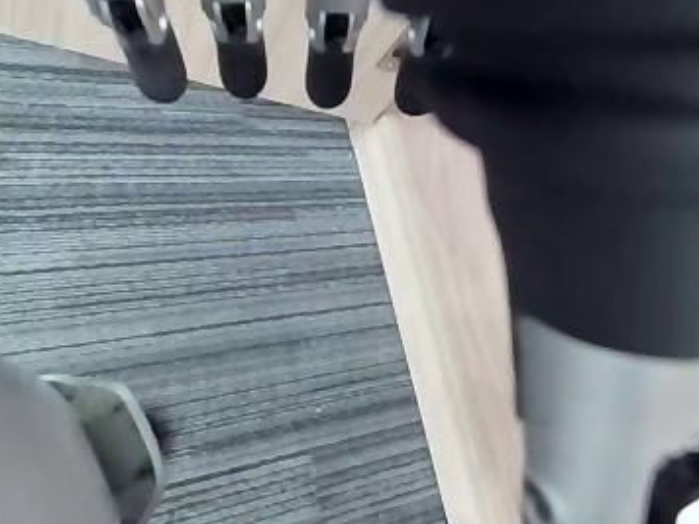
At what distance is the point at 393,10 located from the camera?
49 millimetres

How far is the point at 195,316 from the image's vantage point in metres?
0.502

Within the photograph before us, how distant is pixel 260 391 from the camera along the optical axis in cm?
50.8

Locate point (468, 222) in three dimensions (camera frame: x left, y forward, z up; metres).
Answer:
(-0.117, 0.590, 0.040)

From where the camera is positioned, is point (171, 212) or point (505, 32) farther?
point (171, 212)

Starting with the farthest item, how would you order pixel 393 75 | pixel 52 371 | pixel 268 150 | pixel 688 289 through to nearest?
pixel 268 150 → pixel 393 75 → pixel 52 371 → pixel 688 289

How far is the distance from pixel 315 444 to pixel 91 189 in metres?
0.288

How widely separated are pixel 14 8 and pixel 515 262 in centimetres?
48.7

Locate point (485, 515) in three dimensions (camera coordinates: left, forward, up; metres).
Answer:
(-0.113, 0.519, -0.209)

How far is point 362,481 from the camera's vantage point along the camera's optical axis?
0.525 meters

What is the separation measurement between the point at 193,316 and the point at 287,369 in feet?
0.308

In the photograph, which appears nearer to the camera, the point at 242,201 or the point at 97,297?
the point at 97,297

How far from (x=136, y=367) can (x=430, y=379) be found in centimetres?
25.9

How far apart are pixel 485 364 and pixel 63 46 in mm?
448

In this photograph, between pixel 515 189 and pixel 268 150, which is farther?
pixel 268 150

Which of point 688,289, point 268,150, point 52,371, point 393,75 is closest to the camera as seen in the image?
point 688,289

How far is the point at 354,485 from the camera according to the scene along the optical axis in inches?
20.50

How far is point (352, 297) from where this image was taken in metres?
0.577

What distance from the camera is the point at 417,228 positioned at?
0.577 metres

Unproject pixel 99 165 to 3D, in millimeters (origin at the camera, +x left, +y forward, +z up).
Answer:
(218, 504, 84)

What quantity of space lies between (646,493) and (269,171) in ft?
1.795

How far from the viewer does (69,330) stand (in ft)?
1.500

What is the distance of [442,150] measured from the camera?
1.974ft
